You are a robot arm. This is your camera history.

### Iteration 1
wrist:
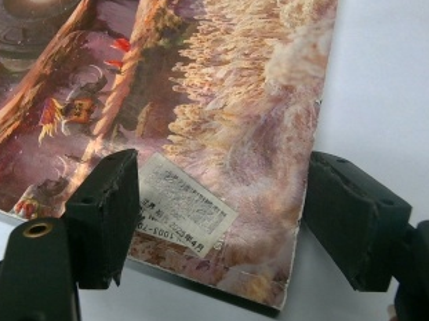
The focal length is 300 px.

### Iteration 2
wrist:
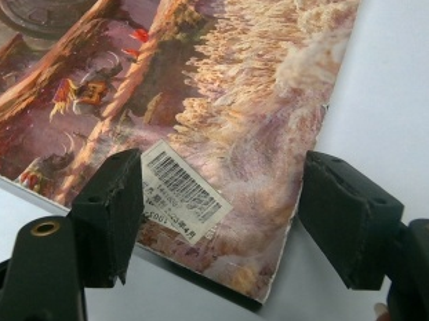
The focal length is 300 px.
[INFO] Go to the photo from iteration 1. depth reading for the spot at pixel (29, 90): 5.0 in
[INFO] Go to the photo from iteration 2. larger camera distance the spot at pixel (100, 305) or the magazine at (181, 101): The magazine at (181, 101)

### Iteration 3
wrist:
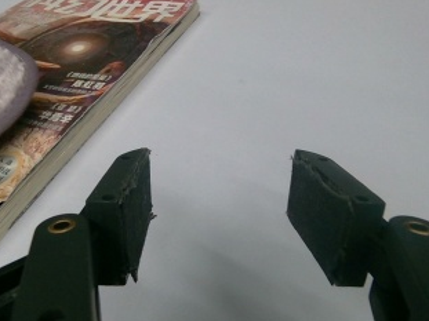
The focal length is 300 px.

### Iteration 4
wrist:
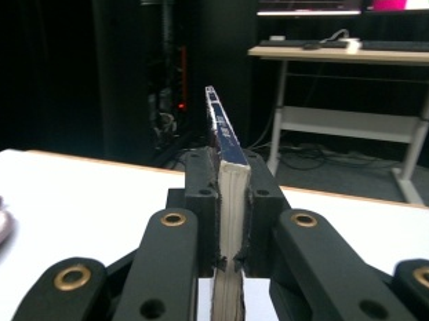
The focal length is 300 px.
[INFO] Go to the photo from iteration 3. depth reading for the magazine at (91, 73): 7.9 in
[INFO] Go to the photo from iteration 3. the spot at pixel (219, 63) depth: 9.0 in
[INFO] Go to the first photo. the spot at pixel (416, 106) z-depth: 5.3 in
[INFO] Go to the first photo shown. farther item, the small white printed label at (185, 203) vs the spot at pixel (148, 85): The spot at pixel (148, 85)
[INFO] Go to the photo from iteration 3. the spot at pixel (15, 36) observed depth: 9.7 in
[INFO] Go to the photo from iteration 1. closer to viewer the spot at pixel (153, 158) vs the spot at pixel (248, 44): The spot at pixel (153, 158)
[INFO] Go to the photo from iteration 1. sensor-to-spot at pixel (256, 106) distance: 4.7 in
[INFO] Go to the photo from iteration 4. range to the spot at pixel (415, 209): 17.2 in
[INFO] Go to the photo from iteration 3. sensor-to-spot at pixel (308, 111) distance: 7.6 in
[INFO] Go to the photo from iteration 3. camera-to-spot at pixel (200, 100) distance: 7.9 in
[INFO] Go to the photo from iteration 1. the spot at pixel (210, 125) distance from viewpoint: 4.5 in
